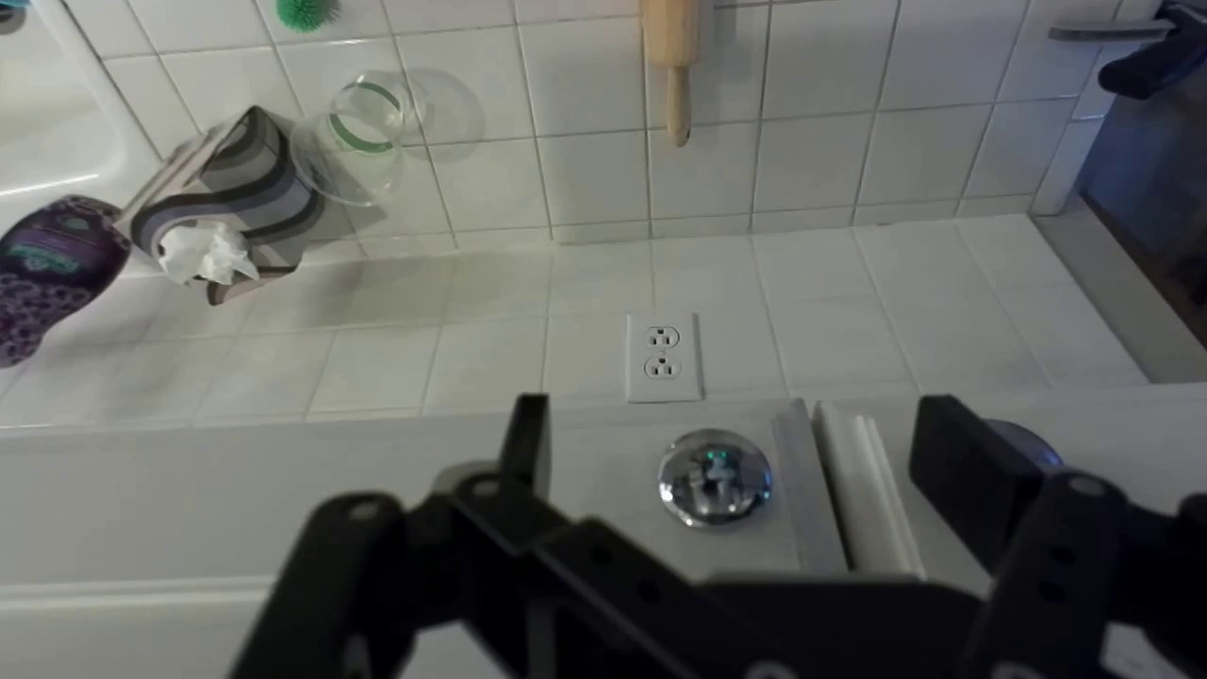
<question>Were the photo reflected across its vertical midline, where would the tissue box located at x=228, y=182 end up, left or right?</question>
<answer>Right.</answer>
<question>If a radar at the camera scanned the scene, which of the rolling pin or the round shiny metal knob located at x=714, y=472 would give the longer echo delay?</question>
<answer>The rolling pin.</answer>
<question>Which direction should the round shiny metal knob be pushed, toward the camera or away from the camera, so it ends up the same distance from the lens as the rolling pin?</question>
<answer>Away from the camera.</answer>
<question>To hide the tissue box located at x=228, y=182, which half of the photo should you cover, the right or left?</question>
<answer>Left.</answer>
